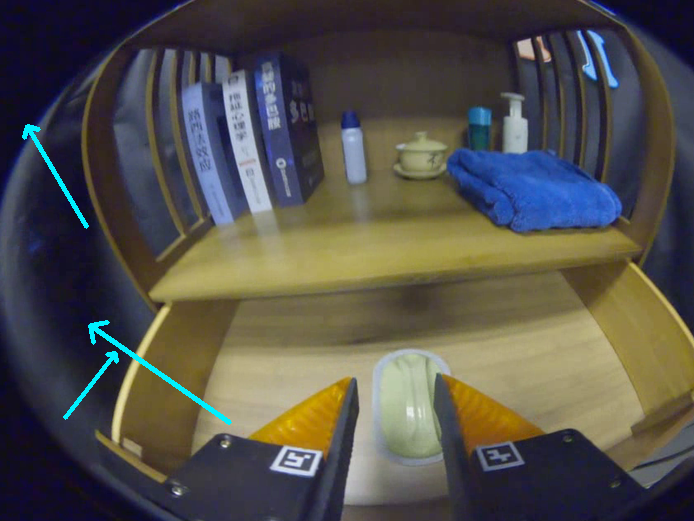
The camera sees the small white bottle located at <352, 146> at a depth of 37.3cm.
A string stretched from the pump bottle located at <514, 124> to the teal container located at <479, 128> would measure 6.9cm.
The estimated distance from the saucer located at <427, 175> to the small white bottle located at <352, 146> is 12.2cm.
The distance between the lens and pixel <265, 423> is 21.6cm.
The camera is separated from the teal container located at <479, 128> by 35.0cm.
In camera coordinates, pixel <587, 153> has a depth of 22.8cm.
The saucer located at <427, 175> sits 37.6cm from the camera.
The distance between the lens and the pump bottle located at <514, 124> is 33.3cm.
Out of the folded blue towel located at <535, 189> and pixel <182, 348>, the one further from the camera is pixel <182, 348>.
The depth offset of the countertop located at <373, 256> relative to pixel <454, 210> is -5.9cm.
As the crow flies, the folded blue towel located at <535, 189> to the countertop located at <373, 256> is 16.9cm.
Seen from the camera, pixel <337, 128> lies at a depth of 44.1cm.
